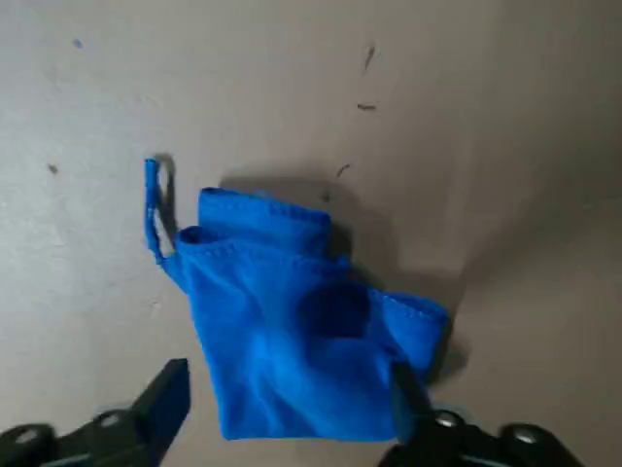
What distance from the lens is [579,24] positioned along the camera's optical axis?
14.4 centimetres

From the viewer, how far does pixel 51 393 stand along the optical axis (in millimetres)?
220

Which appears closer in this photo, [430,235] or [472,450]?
[472,450]

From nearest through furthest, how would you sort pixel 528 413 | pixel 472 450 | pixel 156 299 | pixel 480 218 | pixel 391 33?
pixel 472 450
pixel 391 33
pixel 480 218
pixel 156 299
pixel 528 413

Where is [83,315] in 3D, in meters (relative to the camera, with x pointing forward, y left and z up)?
(0.199, 0.122, -0.043)

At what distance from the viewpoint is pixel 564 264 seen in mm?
181

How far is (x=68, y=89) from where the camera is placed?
0.514ft

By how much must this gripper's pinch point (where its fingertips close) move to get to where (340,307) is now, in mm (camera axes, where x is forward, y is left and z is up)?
(13, -21, 22)

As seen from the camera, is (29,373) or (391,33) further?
(29,373)

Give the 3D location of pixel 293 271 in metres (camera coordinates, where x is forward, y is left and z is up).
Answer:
(0.150, 0.008, -0.015)

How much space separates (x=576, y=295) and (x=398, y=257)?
3.67 inches

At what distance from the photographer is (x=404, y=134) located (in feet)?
0.526

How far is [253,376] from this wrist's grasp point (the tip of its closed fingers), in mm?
42

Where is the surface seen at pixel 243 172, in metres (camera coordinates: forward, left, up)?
(0.168, 0.031, 0.028)

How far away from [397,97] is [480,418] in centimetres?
18.7

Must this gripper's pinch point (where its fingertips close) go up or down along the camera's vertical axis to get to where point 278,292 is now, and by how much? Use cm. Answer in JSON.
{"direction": "up", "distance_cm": 3.1}

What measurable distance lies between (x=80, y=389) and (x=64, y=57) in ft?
0.586

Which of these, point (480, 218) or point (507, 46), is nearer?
point (507, 46)

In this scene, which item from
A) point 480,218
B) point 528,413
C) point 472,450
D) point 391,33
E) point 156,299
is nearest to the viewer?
point 472,450

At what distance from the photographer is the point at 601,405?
21.3cm

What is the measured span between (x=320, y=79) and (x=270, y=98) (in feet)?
0.072

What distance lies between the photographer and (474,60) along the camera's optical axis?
14.9cm

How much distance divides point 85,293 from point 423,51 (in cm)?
19.7

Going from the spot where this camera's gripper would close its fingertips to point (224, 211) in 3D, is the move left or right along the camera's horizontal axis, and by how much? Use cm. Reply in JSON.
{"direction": "left", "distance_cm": 2.7}

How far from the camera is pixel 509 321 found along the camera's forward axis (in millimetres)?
194

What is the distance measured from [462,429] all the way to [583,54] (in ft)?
0.488

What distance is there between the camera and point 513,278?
18.5 centimetres
